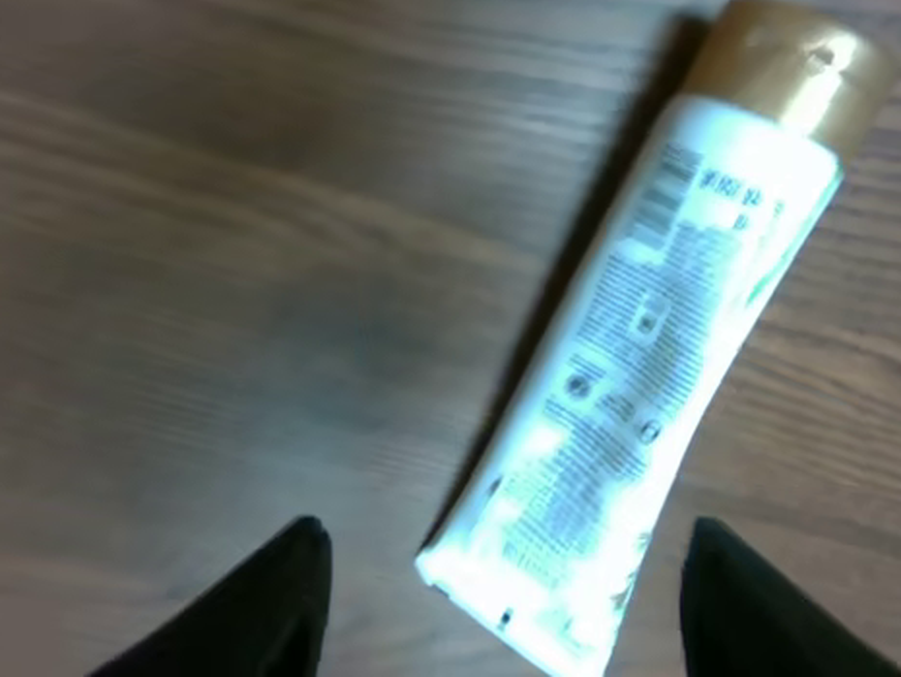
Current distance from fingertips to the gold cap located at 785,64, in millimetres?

Approximately 126 mm

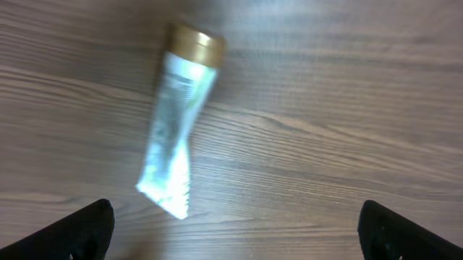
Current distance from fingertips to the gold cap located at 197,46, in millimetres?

Approximately 147 mm

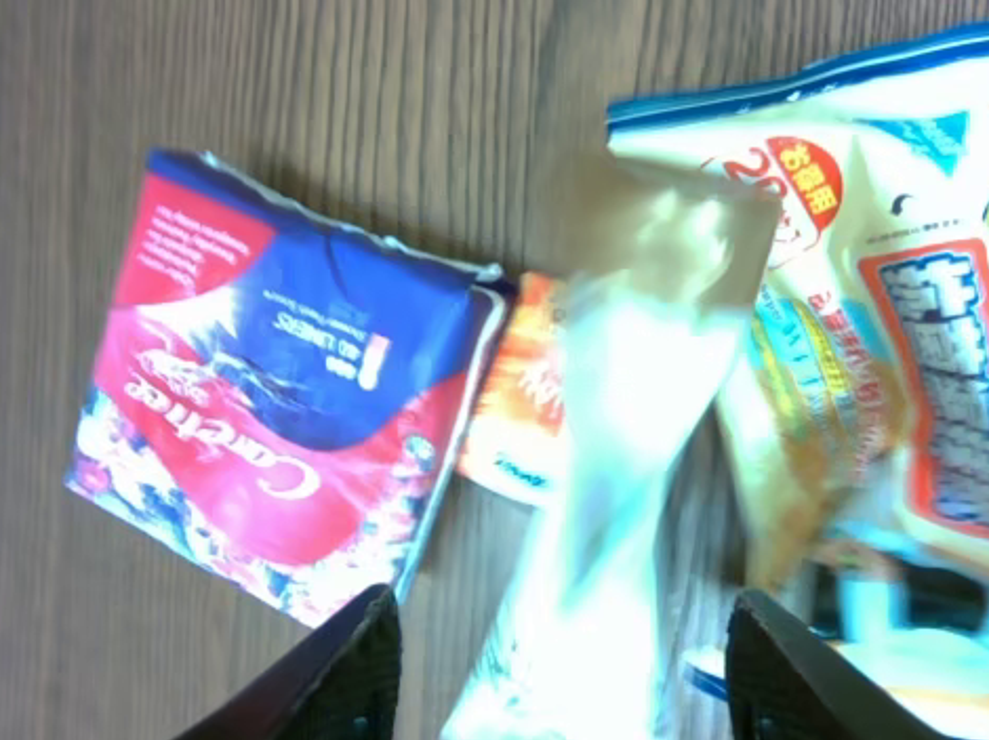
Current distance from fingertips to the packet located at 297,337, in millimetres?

Approximately 151 mm

